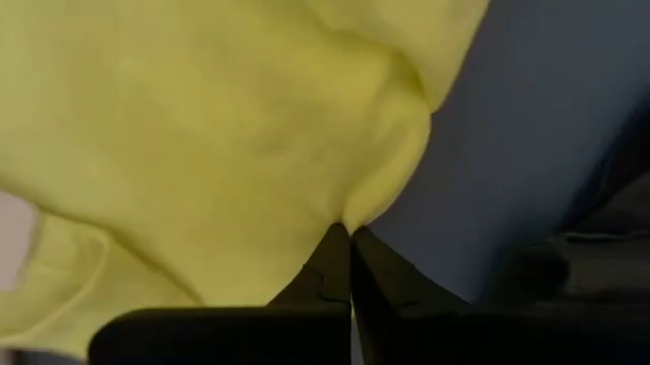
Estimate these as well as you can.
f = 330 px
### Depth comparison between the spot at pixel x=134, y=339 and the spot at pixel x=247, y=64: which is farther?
Between the spot at pixel x=134, y=339 and the spot at pixel x=247, y=64, the more distant from the lens is the spot at pixel x=247, y=64.

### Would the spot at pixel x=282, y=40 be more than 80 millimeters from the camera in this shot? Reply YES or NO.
YES

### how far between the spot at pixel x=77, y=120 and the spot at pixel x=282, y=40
Measured in 3D, the distance from the spot at pixel x=77, y=120 to the spot at pixel x=282, y=40 is 73 millimeters.

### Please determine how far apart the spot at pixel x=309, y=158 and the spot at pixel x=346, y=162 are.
The vector from the spot at pixel x=309, y=158 to the spot at pixel x=346, y=162 has a length of 13 millimeters.

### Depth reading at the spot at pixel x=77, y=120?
The depth at the spot at pixel x=77, y=120 is 108 millimeters.

